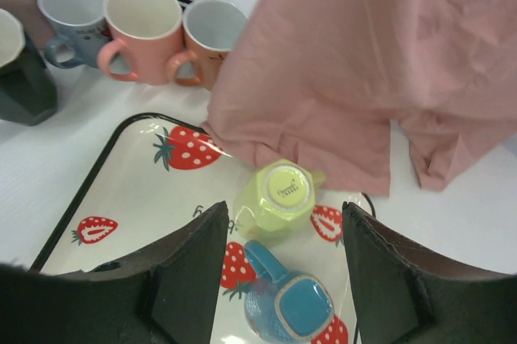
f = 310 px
After rotating the image 180 degrees, would the handle @ (115, 46) be shown higher than the blue mug @ (288, 300)?
(a) no
(b) yes
=> a
After applying np.flipud to the image, which would appear higher, the handle @ (115, 46) or the blue mug @ (288, 300)?
(a) the handle
(b) the blue mug
=> b
Seen from the camera, does reaching the handle @ (115, 46) from its right put the hand between the blue mug @ (288, 300) and the handle @ (115, 46)?
(a) yes
(b) no
=> a
Which way would a fan aimed from the blue mug @ (288, 300) at the handle @ (115, 46) push the air, left or right as seen by the camera?
(a) right
(b) left
=> b
